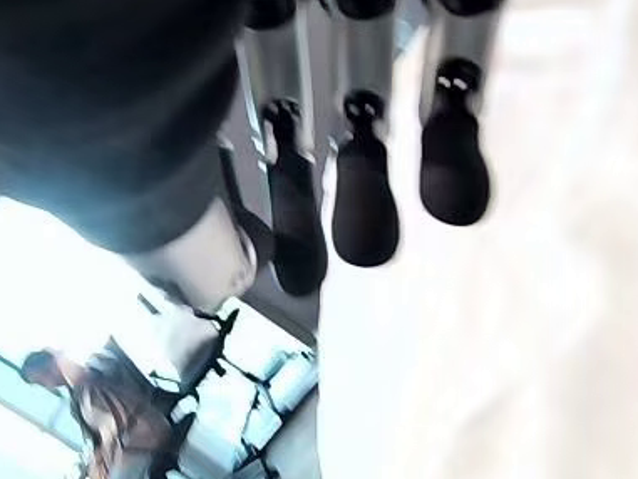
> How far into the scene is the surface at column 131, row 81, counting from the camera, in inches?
about 2.4 inches
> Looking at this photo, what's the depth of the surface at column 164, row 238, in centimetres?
about 10.9 centimetres
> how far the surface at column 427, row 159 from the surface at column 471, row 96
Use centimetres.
about 1.8 centimetres
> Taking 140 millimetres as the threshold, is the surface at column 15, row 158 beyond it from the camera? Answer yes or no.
no
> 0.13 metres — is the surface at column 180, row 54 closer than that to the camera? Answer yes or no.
yes
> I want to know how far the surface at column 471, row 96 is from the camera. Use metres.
about 0.131 metres
